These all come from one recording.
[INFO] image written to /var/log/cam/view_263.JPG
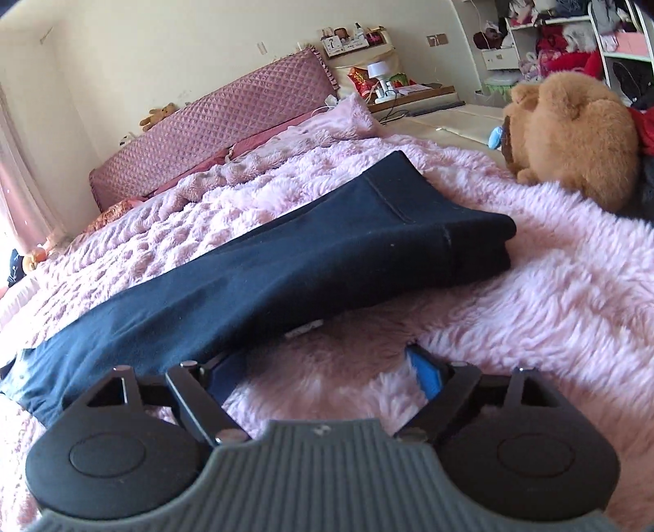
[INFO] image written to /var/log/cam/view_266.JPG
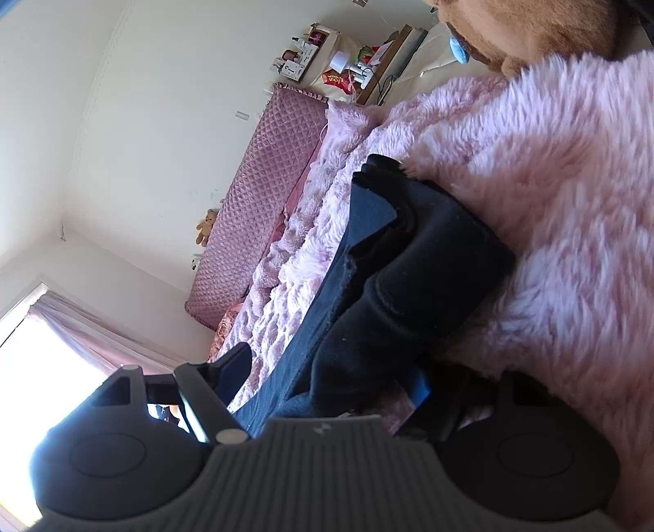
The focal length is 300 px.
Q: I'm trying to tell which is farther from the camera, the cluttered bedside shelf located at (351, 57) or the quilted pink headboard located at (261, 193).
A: the quilted pink headboard
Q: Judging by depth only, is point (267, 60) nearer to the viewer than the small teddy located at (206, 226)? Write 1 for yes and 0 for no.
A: 1
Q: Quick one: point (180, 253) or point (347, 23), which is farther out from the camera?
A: point (180, 253)
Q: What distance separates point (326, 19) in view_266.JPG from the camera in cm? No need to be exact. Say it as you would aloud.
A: one hundred fifty-seven centimetres
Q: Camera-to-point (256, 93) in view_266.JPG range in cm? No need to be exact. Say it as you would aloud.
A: one hundred eighty-eight centimetres
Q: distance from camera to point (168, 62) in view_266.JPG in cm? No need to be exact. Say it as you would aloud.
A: one hundred sixty-nine centimetres
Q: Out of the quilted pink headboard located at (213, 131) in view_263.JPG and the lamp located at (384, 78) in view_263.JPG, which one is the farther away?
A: the quilted pink headboard
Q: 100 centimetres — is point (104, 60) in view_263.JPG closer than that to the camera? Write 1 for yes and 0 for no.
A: 0
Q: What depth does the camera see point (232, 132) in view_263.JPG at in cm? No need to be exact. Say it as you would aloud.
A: one hundred seventy-six centimetres
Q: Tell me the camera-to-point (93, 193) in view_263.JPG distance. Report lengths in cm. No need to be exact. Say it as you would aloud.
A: one hundred ninety-two centimetres
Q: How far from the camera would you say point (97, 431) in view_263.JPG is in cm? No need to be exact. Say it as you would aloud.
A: five centimetres
